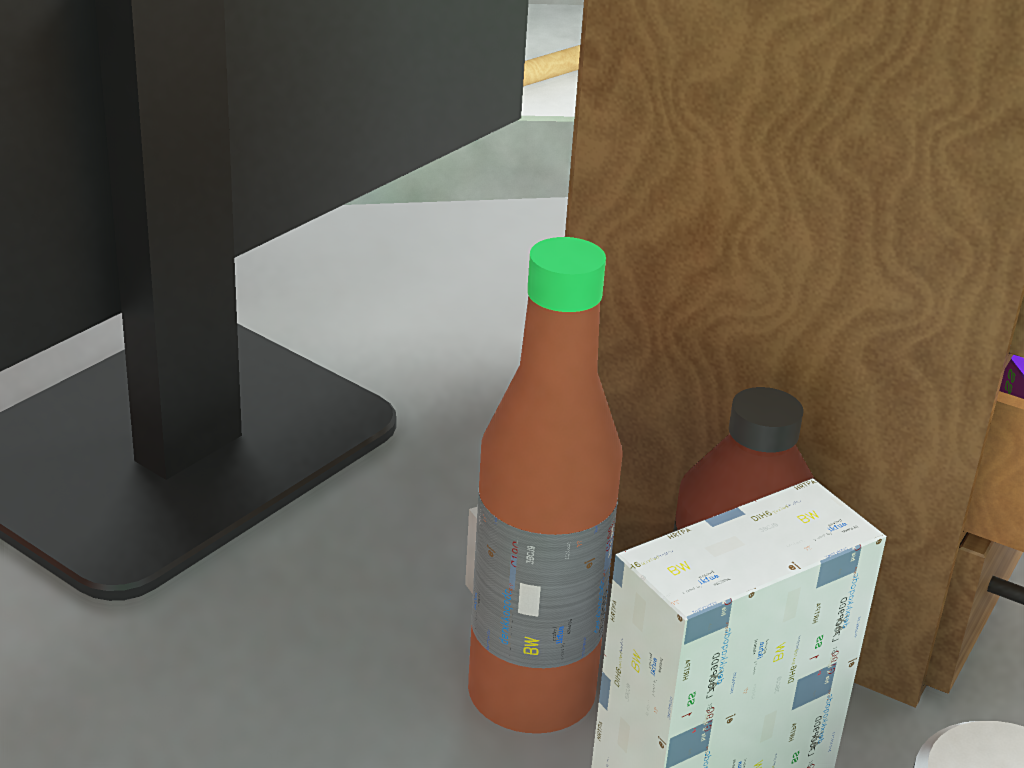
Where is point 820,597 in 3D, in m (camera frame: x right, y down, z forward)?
(0.110, 0.076, 0.601)

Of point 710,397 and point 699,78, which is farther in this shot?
point 710,397

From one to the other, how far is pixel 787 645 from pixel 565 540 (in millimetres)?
130

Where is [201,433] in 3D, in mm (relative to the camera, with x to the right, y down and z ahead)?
(-165, 26, 901)

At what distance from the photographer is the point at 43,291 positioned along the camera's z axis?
2.650ft

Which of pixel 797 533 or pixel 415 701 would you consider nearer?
pixel 797 533

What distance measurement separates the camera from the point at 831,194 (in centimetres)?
69.2

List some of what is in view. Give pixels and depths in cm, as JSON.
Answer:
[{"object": "bottle", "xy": [547, 507], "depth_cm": 69.5}]

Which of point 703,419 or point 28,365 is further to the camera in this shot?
point 28,365

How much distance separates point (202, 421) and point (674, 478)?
260mm

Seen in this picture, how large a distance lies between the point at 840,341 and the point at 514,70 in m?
0.40

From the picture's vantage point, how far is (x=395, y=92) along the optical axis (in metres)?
0.96

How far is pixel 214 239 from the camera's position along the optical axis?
0.85 metres

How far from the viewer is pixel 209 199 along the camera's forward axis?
836 mm

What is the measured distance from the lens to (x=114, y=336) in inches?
40.35

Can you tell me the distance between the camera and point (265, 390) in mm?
967

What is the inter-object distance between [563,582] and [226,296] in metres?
0.26

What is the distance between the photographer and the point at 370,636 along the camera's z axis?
0.81 m
